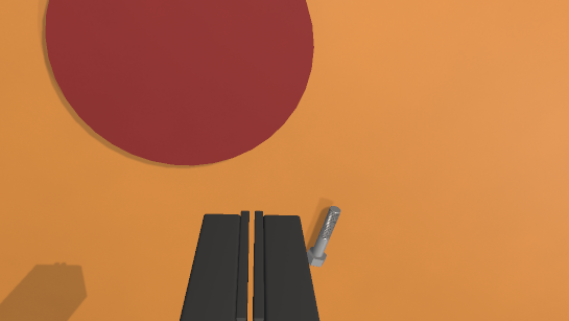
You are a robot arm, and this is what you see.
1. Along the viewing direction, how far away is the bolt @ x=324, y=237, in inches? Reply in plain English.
Close to 8.9 inches.
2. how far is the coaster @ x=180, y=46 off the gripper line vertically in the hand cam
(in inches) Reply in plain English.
Around 0.2 inches up, I think.
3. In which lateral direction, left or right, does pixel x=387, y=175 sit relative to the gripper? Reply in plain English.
The answer is right.
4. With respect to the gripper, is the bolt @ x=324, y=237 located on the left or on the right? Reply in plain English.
Right, no doubt.
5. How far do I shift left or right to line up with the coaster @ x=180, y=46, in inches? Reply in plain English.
1.0 inches left, roughly.
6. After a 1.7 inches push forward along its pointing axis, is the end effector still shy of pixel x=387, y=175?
yep
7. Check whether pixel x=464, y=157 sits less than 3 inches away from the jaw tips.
nope
